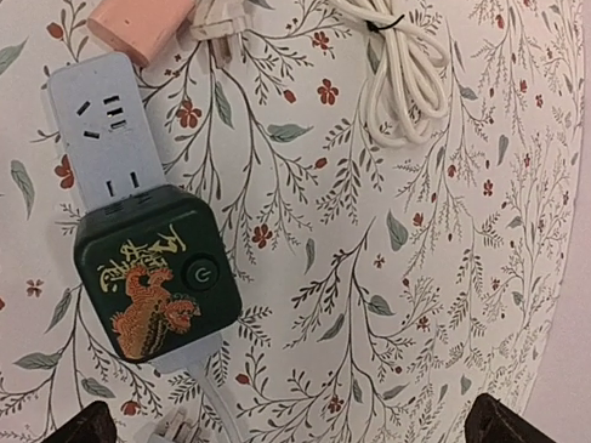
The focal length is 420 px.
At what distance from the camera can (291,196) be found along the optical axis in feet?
0.878

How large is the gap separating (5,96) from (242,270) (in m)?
0.175

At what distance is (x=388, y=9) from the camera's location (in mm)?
255

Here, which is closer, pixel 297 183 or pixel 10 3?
pixel 10 3

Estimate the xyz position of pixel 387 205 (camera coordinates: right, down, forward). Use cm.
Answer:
(7.0, -1.2, 30.8)

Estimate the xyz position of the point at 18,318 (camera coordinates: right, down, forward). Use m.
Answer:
(-0.157, 0.056, 0.195)

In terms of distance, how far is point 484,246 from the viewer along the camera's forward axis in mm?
381

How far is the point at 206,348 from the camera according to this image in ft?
0.726

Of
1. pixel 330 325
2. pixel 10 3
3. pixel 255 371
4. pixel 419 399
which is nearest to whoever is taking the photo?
pixel 10 3

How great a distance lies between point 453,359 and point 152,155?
0.349m

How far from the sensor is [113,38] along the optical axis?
0.179 m

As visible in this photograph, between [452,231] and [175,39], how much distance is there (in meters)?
0.273

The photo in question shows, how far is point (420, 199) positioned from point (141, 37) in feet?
0.786

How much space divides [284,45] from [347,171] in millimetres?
96

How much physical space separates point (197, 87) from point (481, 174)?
0.269 m

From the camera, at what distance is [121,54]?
0.583 feet

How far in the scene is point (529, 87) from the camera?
0.388 m

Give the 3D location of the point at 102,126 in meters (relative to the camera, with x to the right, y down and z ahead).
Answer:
(-0.092, -0.045, 0.180)

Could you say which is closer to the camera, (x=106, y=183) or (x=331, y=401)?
(x=106, y=183)

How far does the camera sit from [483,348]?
41.6 centimetres

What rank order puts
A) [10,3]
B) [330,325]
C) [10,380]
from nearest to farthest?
[10,3] < [10,380] < [330,325]

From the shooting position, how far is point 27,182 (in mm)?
189
